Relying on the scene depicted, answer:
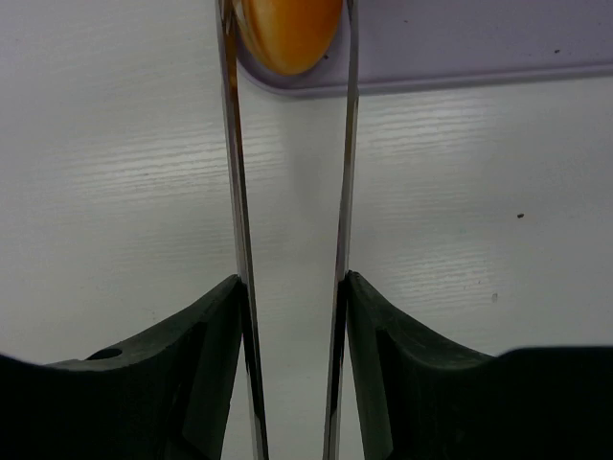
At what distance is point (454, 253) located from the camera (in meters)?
0.220

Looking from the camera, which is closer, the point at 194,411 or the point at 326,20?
the point at 194,411

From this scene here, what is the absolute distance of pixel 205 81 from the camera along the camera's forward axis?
21.1 centimetres

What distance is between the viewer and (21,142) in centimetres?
22.4

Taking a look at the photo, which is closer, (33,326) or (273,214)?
(273,214)

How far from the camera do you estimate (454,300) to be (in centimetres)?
22.5

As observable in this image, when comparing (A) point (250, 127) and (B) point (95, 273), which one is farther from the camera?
(B) point (95, 273)

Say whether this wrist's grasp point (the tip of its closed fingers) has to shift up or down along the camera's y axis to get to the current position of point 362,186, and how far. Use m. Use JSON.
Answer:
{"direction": "up", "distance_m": 0.046}

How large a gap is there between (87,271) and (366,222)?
176 millimetres

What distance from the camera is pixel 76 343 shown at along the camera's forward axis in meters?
0.245

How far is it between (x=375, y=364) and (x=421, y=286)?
147mm

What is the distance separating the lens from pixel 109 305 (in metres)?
0.239

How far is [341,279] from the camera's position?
0.224 metres

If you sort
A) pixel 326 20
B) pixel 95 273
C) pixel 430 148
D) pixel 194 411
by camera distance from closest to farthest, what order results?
pixel 194 411, pixel 326 20, pixel 430 148, pixel 95 273

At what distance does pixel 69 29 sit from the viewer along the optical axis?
0.211m

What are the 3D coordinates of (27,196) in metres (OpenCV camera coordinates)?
(-0.172, -0.022, 0.230)

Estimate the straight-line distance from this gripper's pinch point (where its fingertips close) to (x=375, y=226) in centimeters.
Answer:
8.6

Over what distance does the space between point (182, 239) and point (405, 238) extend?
133mm

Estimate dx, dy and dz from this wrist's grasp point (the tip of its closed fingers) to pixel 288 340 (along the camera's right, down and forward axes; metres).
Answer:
(-0.007, 0.048, 0.086)

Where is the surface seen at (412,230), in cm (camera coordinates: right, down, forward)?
(6.0, -0.1, 21.9)

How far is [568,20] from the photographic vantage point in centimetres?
19.3

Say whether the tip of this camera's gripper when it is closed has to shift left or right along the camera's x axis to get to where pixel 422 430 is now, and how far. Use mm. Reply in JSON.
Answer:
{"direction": "right", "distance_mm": 23}

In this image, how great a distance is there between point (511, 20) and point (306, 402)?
0.249m

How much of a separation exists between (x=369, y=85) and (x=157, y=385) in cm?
18.6

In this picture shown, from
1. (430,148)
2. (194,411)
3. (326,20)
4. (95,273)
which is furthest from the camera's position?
(95,273)

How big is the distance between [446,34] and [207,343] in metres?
0.194

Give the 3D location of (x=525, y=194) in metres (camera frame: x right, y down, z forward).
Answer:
(0.122, -0.022, 0.211)
